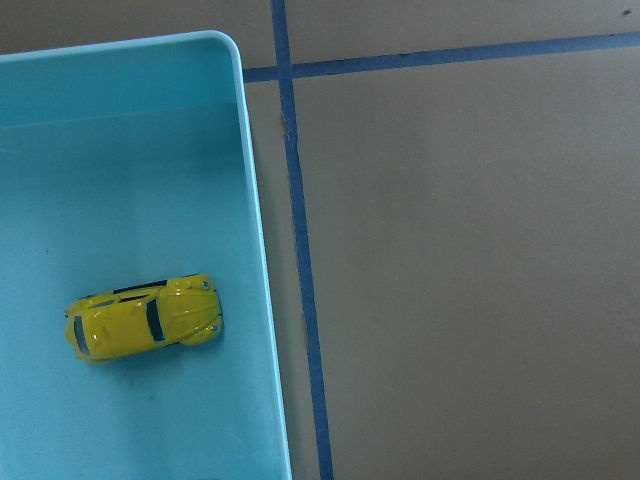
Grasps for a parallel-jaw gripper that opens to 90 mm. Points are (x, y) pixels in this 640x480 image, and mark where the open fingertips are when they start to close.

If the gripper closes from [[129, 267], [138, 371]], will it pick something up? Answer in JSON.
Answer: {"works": true}

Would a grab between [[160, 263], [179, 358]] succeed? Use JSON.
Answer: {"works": true}

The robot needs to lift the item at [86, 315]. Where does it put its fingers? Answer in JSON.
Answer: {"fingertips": [[137, 273], [154, 358]]}

